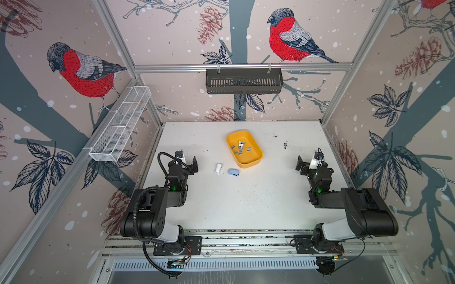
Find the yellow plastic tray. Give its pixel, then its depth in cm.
(246, 151), 107.2 cm
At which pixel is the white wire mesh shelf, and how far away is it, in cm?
(109, 144), 71.9 cm
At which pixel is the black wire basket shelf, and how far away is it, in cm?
(225, 82), 108.0 cm
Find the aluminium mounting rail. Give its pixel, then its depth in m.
(265, 249), 0.743 m
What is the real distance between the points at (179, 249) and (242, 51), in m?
0.972
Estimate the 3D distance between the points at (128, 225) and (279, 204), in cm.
67.5
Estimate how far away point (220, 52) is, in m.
0.915
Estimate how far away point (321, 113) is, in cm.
122.7
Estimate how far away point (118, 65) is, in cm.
85.5
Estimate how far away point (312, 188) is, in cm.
75.2
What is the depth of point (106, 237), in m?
0.764
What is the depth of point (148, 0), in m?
0.744
